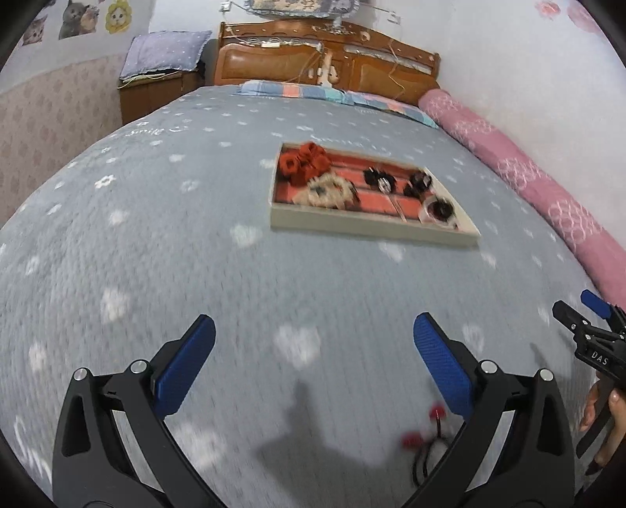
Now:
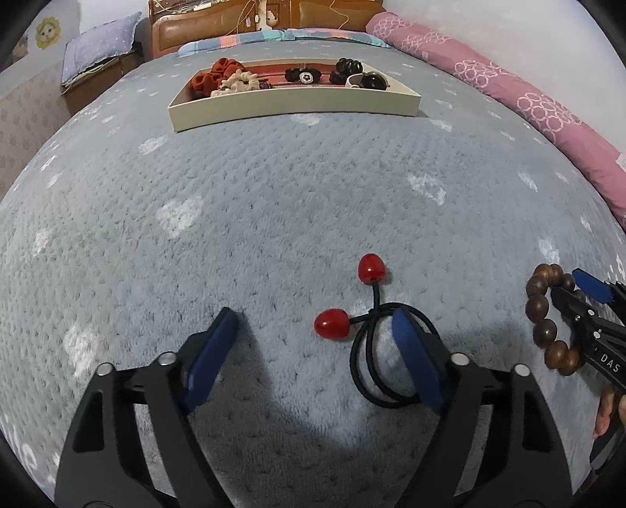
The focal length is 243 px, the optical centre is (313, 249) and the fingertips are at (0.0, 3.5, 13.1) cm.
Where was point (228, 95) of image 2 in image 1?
[332, 213]
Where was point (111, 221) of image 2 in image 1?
[219, 327]
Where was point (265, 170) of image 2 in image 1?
[367, 313]
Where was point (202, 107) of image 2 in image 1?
[305, 217]
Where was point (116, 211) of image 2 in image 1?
[223, 316]
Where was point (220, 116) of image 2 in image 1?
[318, 228]
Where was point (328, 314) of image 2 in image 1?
[408, 434]
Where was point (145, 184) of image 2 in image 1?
[251, 294]
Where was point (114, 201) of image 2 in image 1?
[216, 302]
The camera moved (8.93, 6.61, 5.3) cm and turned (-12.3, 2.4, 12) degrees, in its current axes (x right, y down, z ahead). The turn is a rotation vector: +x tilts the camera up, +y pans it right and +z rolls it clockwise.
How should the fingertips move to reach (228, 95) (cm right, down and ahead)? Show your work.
Match in image 1: (332, 213)
Lens distortion: too large to triangulate
Estimated depth ≈ 21.7 cm
Right of the camera ≈ -9.4 cm
Down from the camera ≈ -17.0 cm
Offset = (right, down, depth) − fingertips = (-9.4, -17.0, 21.7) − (0.0, 3.5, 13.1) = (-9.4, -20.5, 8.6) cm
Between the fingers? no
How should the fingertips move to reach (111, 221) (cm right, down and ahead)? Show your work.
Match in image 1: (219, 327)
Lens distortion: too large to triangulate
Estimated depth ≈ 14.8 cm
Right of the camera ≈ -16.7 cm
Down from the camera ≈ -2.3 cm
Offset = (right, down, depth) − fingertips = (-16.7, -2.3, 14.8) − (0.0, 3.5, 13.1) = (-16.7, -5.8, 1.7) cm
Between the fingers? no
